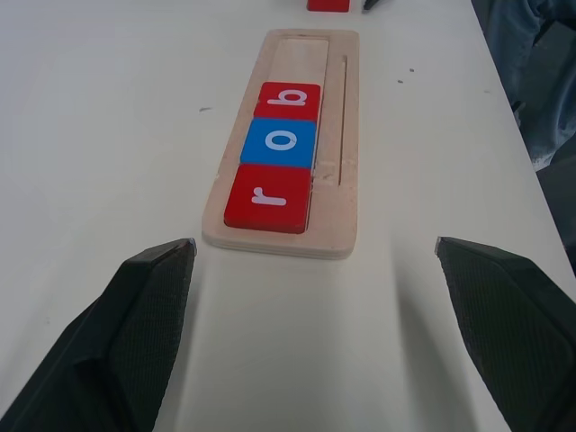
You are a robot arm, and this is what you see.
Prompt: What is the Euclidean distance between the surface at [391, 228] and the tray at [297, 46], in mm?
Response: Around 139 millimetres.

Prompt: Quick one: depth of the surface at [317, 103], in mm?
Response: Around 168 millimetres.

